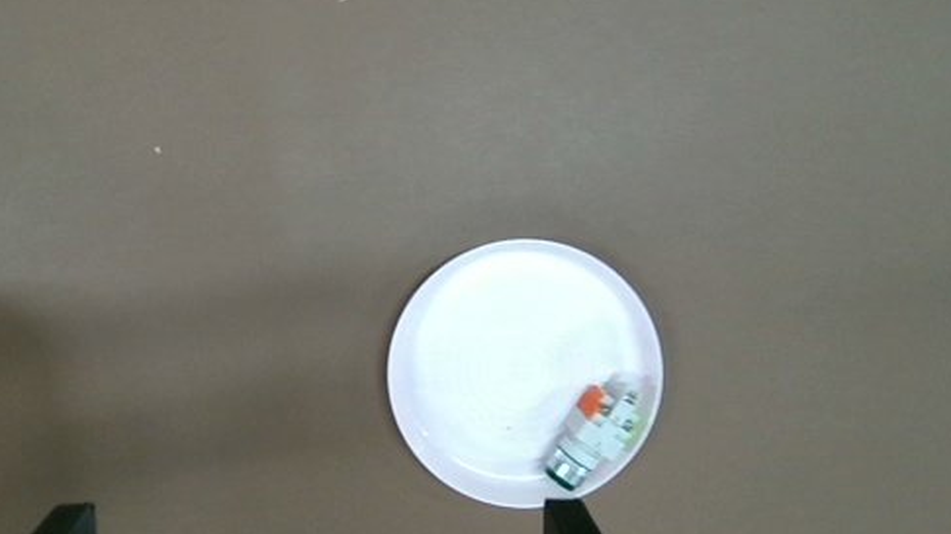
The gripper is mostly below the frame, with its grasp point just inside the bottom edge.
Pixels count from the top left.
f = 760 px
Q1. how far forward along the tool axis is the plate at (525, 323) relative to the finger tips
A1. 36.0 cm

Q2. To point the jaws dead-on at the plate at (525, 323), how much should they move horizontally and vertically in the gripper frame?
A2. right: 12.2 cm; down: 4.1 cm

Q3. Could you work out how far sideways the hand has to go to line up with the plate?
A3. right: 12.2 cm

